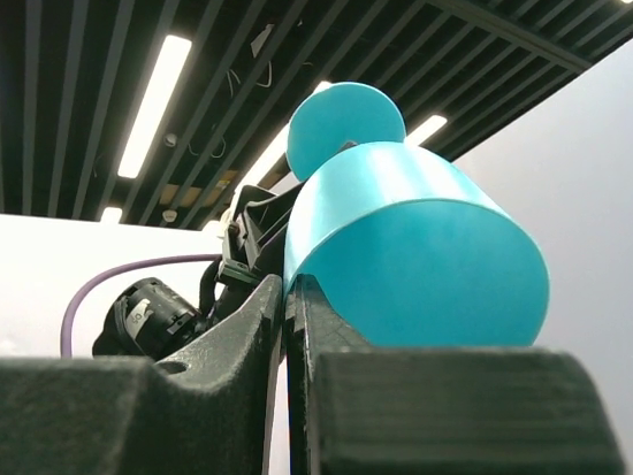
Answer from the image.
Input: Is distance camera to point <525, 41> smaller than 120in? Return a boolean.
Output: True
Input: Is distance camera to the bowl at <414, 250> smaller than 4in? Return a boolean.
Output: False
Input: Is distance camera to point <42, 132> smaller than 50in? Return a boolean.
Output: False
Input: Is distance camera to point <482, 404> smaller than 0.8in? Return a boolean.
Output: False
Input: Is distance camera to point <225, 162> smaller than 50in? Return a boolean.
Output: False
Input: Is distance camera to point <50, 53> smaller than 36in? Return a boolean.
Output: False
